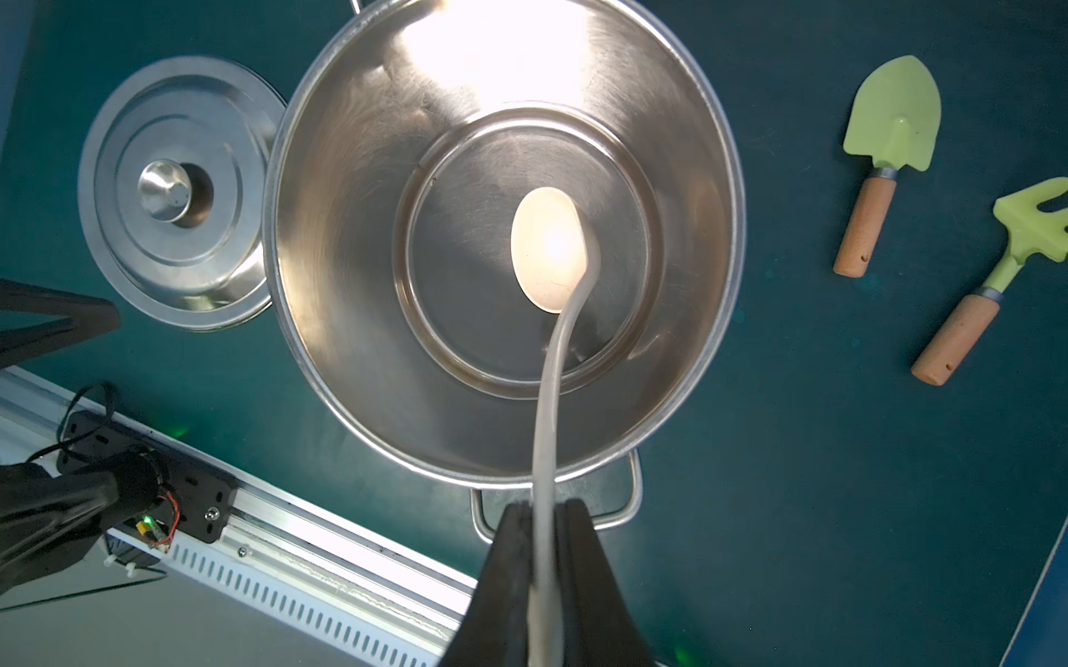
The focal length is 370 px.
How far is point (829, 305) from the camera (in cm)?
35.4
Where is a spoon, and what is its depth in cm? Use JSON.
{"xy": [554, 265], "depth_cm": 28.1}
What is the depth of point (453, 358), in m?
0.372
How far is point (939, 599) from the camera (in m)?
0.359
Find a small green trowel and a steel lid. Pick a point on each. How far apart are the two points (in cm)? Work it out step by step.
Small green trowel: pixel (895, 119), depth ≈ 33.2 cm
Steel lid: pixel (179, 140), depth ≈ 37.1 cm
Difference in the image plane ≈ 67.6 cm
Depth difference = 37.1 − 33.2 = 3.9 cm
Distance = √(difference in the image plane² + depth difference²) = √(67.6² + 3.9²) = 67.7 cm
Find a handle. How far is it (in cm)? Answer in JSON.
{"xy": [880, 184], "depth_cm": 32.6}
